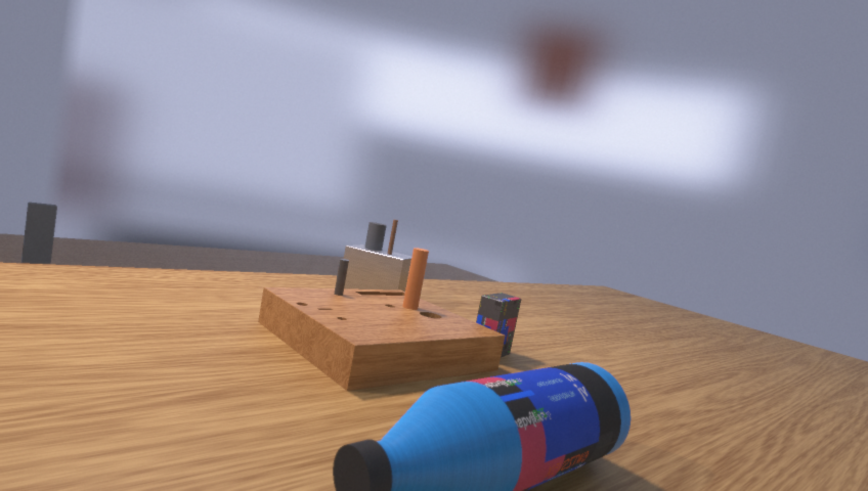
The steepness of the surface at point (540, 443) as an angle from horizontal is 71 degrees.
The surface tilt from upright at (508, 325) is 0 degrees.
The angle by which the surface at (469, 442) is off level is 56 degrees.
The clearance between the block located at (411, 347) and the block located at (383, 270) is 7.2 centimetres.
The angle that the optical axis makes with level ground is 6 degrees.
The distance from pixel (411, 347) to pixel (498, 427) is 19.7 centimetres.
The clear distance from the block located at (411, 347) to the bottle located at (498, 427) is 11.2 centimetres.
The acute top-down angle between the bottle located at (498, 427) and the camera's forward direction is 46 degrees.
